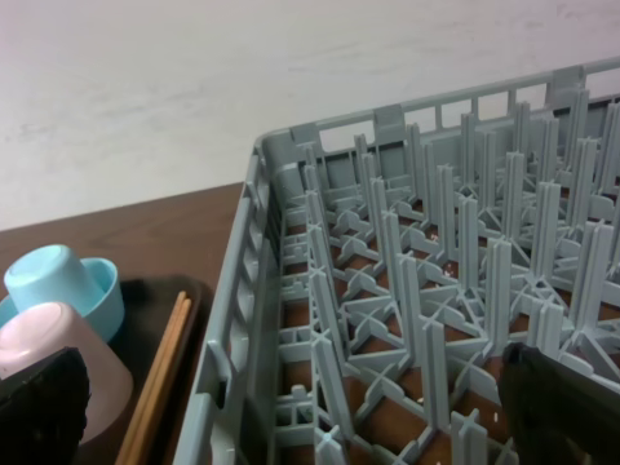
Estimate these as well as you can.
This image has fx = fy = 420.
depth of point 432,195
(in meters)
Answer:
0.441
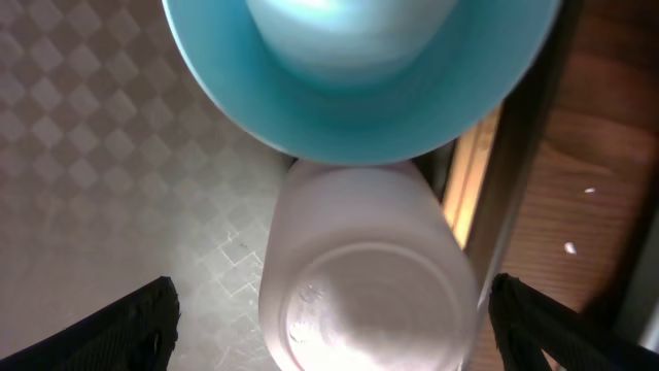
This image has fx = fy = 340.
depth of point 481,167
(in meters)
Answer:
0.153
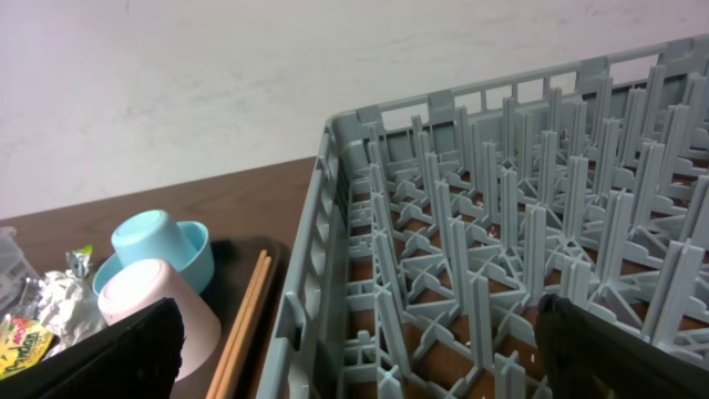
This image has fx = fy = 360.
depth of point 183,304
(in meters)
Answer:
0.286
